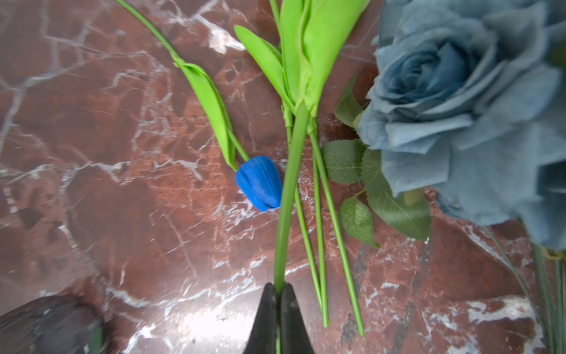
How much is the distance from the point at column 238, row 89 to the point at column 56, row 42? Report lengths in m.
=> Best guess: 0.208 m.
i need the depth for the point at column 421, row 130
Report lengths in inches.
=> I'd estimate 3.4 in.
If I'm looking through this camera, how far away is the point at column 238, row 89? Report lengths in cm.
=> 19.3 cm.
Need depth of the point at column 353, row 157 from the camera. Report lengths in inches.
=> Depth: 6.1 in.
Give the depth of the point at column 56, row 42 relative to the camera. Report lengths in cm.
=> Estimated at 21.3 cm.
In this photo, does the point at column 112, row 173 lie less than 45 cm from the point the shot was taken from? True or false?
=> true
